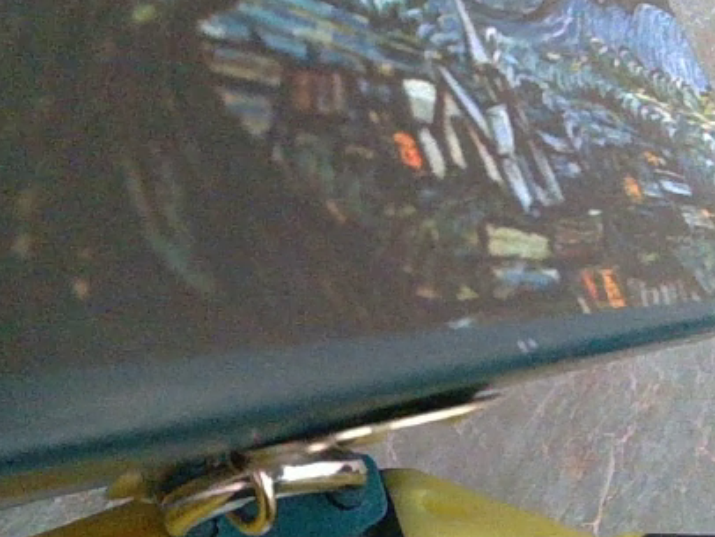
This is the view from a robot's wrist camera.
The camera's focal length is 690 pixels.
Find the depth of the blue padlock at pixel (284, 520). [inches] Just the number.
2.9
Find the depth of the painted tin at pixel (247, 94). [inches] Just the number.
2.1
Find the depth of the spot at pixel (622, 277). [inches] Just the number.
3.0
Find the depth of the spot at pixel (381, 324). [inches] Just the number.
2.2
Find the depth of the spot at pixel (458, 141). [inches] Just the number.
2.7
